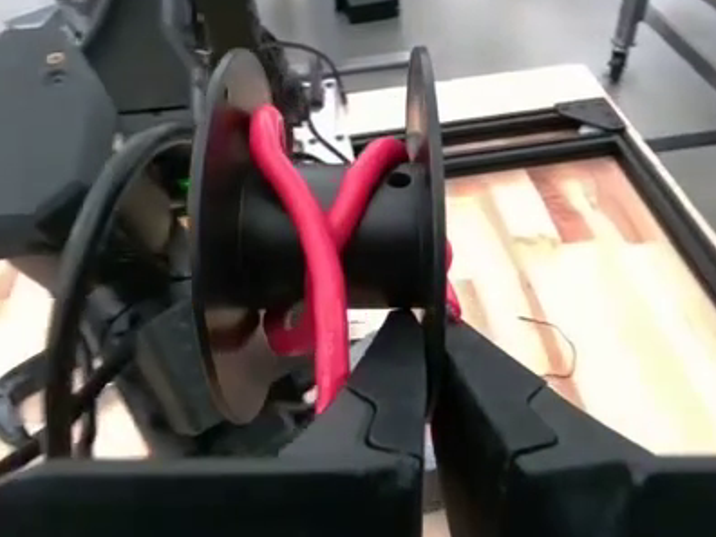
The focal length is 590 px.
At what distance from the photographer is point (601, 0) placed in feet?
8.290

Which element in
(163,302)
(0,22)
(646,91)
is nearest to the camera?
(163,302)

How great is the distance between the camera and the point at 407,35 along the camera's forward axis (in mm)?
2436

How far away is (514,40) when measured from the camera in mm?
2348

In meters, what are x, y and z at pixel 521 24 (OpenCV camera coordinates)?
(0.696, -1.039, 2.434)

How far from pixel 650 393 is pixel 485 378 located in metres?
0.428

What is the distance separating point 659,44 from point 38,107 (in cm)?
255.5

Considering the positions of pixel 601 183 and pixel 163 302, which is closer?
pixel 163 302

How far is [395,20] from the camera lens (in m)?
2.529

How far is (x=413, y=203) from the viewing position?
0.369ft

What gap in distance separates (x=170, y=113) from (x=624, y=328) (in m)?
0.398

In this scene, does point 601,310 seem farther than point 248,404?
Yes

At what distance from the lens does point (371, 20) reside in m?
2.543

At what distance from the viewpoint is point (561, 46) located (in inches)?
90.03

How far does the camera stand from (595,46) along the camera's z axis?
2.276 m

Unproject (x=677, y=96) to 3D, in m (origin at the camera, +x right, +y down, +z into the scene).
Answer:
(1.109, -0.597, 1.989)

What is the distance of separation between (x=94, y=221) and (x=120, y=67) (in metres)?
0.141

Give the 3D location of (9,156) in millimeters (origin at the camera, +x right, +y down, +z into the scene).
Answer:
(-97, -31, 162)

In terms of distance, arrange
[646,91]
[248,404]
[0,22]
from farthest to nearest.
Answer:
1. [0,22]
2. [646,91]
3. [248,404]

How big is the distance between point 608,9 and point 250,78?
2.801m

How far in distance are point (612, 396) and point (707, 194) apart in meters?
1.497

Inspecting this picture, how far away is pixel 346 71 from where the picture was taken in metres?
2.268
